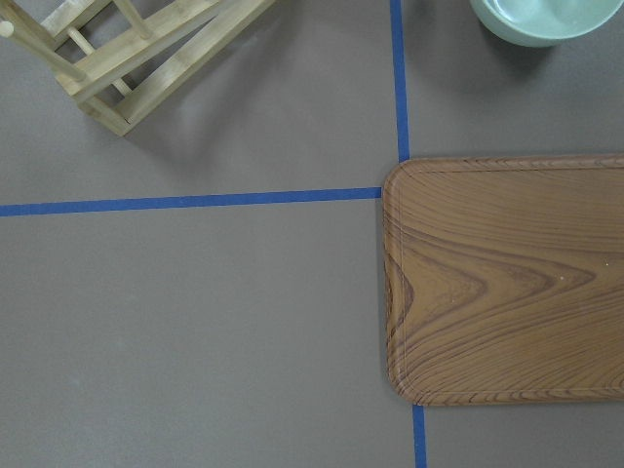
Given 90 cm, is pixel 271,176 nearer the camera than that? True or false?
True.
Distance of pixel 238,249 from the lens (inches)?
Approx. 16 in.
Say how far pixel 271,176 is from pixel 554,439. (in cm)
Approx. 34 cm.
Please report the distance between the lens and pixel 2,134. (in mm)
Approx. 414 mm.
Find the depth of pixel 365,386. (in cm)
Approx. 40 cm.
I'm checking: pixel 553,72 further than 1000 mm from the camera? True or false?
False.
